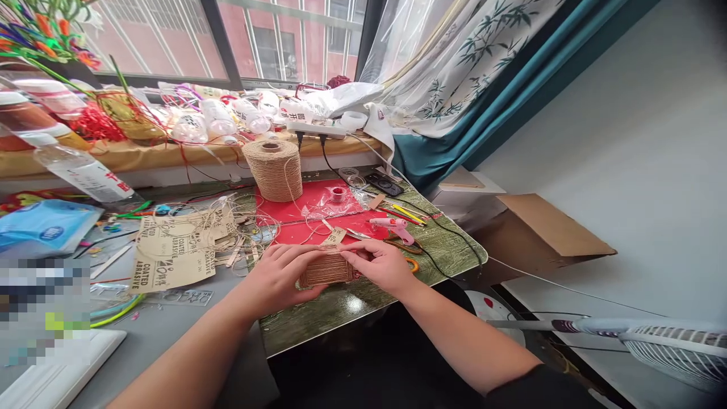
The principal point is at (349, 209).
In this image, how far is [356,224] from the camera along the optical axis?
506 mm

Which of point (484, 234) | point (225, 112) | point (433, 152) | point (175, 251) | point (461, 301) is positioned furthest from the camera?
point (484, 234)

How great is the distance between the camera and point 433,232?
52.4cm

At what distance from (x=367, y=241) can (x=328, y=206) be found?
0.267 m

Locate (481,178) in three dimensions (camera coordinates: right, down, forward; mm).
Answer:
(668, -206, 909)

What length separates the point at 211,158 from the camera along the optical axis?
0.461 metres

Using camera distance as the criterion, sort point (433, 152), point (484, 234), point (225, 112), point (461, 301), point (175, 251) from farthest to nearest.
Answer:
point (484, 234) > point (433, 152) > point (461, 301) > point (225, 112) > point (175, 251)

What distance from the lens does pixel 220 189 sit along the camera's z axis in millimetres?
555

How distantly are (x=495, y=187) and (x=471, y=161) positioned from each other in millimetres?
212

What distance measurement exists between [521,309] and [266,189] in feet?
5.056

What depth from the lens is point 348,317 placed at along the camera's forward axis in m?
0.338

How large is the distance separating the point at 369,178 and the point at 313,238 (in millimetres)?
361

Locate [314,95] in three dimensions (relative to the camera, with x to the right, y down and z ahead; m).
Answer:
(-0.127, -0.532, 0.638)

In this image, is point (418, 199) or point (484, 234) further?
point (484, 234)

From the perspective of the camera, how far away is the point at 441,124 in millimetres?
646

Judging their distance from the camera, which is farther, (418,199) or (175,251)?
(418,199)

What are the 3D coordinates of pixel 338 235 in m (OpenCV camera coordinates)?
(-0.031, 0.093, 0.465)

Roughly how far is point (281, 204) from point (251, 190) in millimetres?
134

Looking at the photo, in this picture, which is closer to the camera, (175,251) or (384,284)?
(384,284)

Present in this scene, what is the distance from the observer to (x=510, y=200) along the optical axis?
0.850 metres

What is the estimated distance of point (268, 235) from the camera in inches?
17.77

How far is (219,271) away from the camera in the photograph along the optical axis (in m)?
0.373

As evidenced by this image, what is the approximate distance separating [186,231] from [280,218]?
211mm
